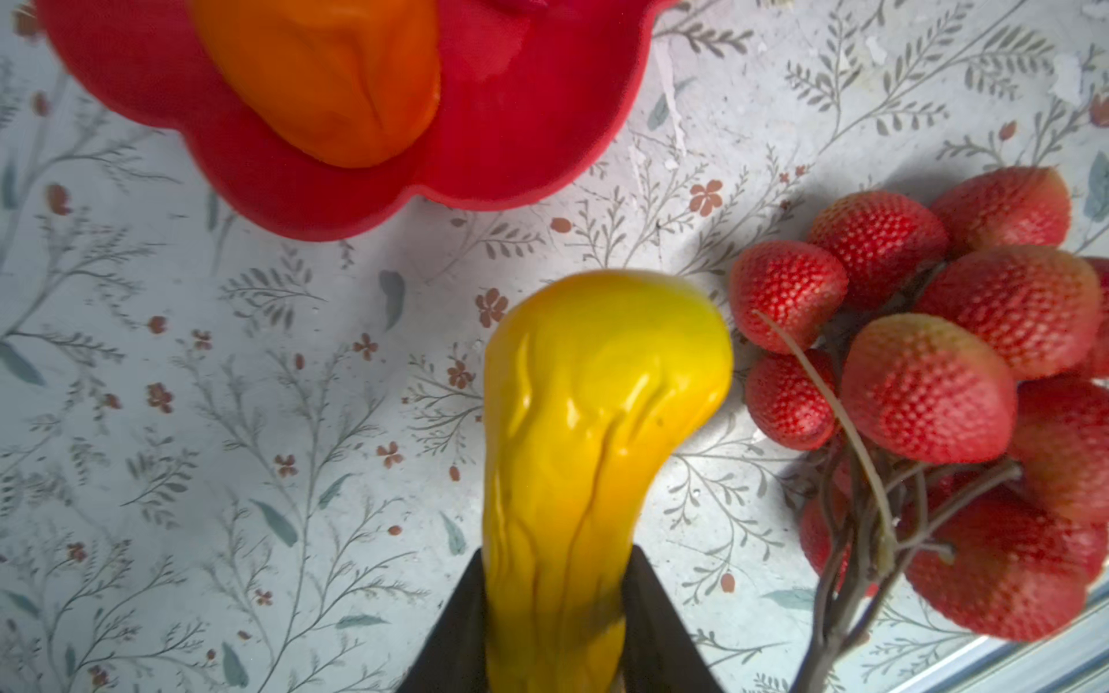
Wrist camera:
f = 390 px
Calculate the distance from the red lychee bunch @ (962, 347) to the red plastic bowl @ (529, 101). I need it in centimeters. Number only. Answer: 15.2
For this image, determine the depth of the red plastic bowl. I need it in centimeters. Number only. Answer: 15.2
